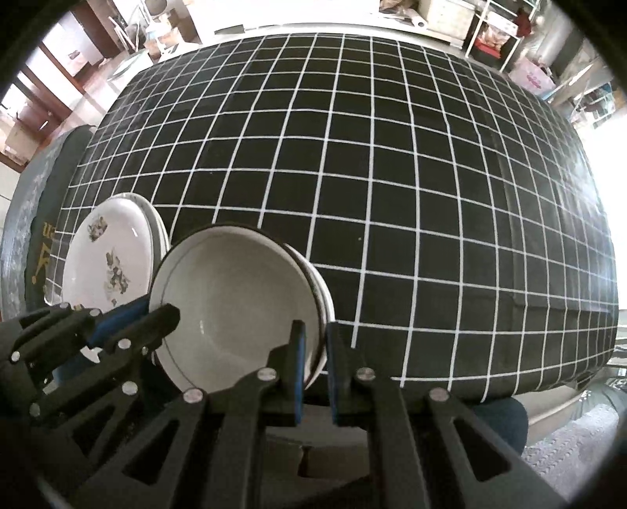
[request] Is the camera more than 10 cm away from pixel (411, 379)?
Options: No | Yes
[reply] Yes
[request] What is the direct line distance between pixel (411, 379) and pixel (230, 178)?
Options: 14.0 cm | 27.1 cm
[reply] 27.1 cm
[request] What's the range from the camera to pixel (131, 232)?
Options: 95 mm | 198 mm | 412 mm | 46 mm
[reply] 198 mm
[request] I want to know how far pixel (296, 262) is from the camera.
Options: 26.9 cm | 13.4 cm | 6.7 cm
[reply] 13.4 cm
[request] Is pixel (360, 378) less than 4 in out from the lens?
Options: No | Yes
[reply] Yes
